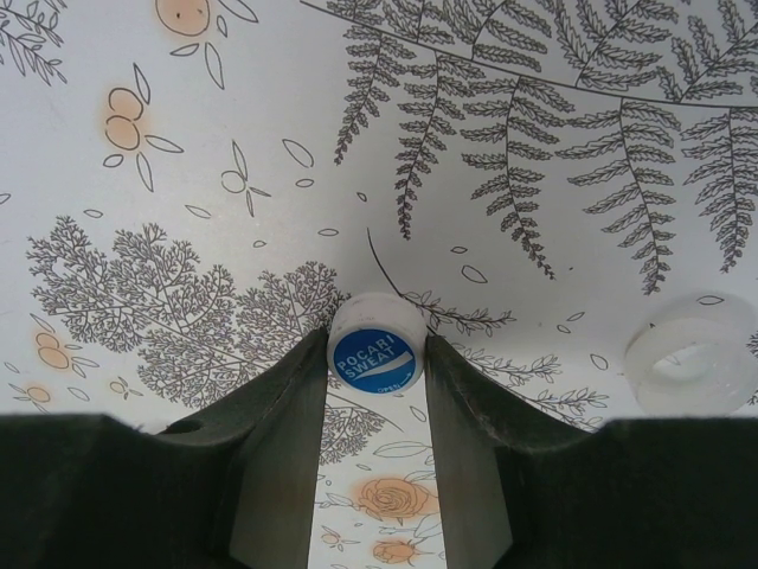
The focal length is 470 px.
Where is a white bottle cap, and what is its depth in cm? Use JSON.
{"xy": [377, 337], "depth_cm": 13.4}
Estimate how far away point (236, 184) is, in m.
0.129
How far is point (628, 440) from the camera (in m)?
0.034
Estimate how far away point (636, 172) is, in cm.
11.7
